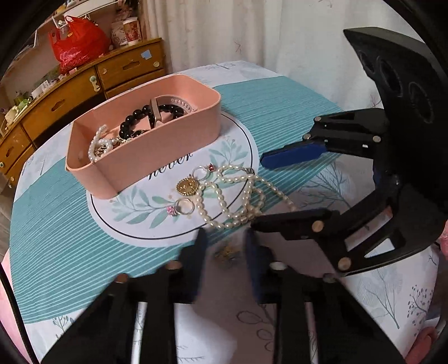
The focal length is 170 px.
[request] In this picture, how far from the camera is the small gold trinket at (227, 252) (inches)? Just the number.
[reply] 4.8
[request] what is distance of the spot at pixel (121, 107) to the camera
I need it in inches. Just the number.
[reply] 7.6
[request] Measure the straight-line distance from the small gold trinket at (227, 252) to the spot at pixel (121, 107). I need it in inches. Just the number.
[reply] 9.1
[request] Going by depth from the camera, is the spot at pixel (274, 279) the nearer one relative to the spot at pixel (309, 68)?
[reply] Yes
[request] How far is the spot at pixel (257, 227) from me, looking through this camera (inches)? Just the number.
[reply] 4.7
